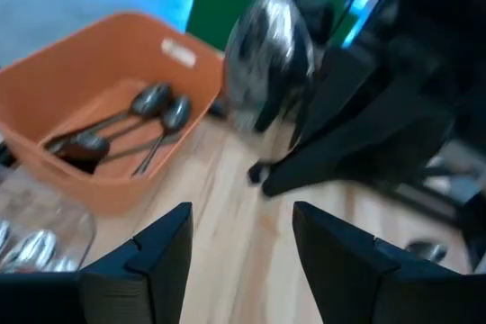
How far is the dark spoon located at (175,118) from the end of the gripper fingers? 0.374 m
wrist cam: the orange bin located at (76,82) above or below the jaws' center line, how far Up 0.026 m
if the hand moves 0.5 m straight ahead, does it still fall short of the orange bin
True or false? False
Align with the orange bin: left or right? Left
